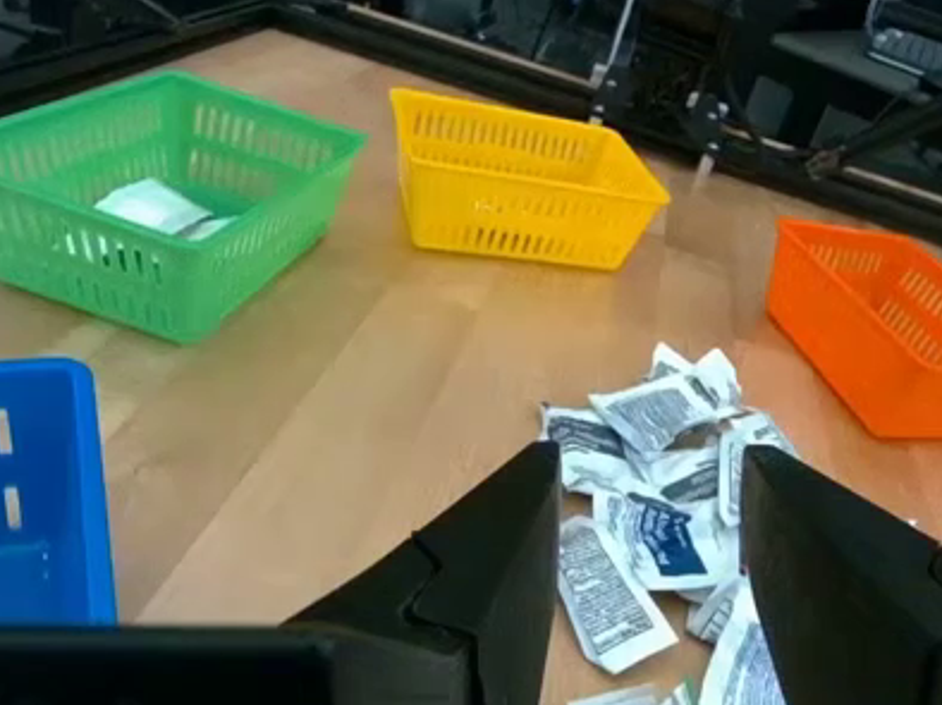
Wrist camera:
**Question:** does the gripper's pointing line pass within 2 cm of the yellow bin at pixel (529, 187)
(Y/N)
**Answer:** N

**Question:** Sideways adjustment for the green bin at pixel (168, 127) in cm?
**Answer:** 22.0 cm to the left

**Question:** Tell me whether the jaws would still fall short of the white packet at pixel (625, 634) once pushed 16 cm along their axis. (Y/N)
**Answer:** N

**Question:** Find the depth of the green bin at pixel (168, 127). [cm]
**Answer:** 39.8 cm

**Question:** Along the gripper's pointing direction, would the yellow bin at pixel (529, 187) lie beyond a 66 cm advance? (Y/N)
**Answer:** N

